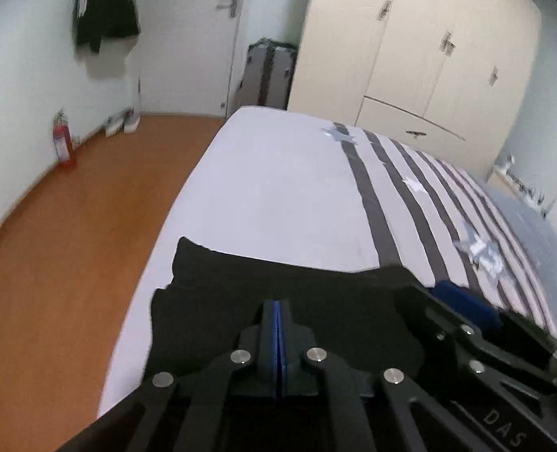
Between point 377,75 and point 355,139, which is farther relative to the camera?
point 377,75

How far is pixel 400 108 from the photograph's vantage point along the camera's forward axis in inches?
46.86

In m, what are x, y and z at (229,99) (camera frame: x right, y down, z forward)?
(-0.363, -0.972, 1.699)

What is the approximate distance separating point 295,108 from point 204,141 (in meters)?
0.637

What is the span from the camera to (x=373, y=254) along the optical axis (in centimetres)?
34.3

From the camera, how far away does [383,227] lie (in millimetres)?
393

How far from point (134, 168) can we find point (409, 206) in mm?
1327

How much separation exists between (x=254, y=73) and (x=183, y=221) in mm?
1243

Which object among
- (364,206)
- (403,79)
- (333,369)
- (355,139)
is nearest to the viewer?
(333,369)

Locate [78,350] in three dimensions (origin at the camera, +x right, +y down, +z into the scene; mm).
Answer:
(-639, 384, 520)

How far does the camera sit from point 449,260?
37.0 cm

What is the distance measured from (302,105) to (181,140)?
0.813 metres

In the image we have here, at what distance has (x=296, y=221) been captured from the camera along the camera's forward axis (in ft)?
1.185

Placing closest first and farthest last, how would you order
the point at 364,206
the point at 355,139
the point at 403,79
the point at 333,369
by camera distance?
the point at 333,369
the point at 364,206
the point at 355,139
the point at 403,79

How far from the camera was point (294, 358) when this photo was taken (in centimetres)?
7.5

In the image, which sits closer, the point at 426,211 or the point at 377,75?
the point at 426,211

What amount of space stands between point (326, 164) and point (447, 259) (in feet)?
1.012

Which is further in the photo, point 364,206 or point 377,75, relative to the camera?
point 377,75

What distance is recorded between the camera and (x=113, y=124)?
1419mm

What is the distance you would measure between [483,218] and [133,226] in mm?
1260

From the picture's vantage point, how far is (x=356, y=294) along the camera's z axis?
0.226m

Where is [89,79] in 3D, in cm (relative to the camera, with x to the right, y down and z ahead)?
(-124.0, -101.7, 107.0)

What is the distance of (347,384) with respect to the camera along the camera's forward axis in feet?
0.197
